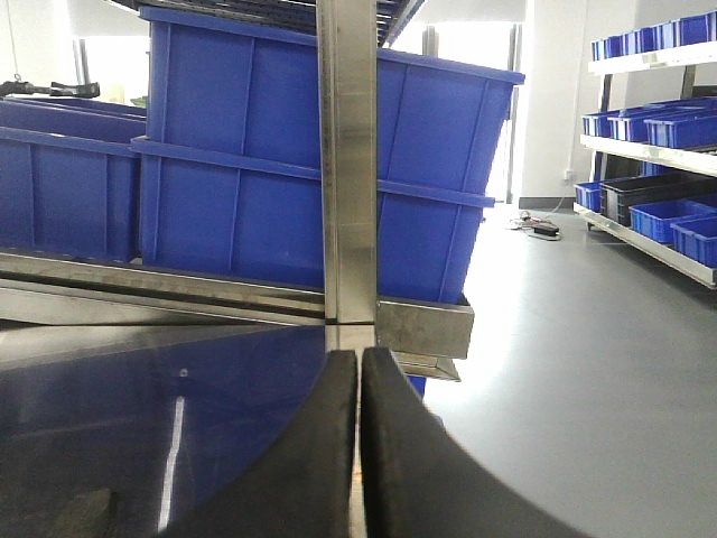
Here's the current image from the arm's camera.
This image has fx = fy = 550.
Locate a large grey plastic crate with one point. not visible
Give me the depth of the surface at <196, 156>. Round it. Say it as you would aloud. seventy-one centimetres
Is the surface at <6, 424> set back farther from the camera than the blue bin seen at <248, 168>? no
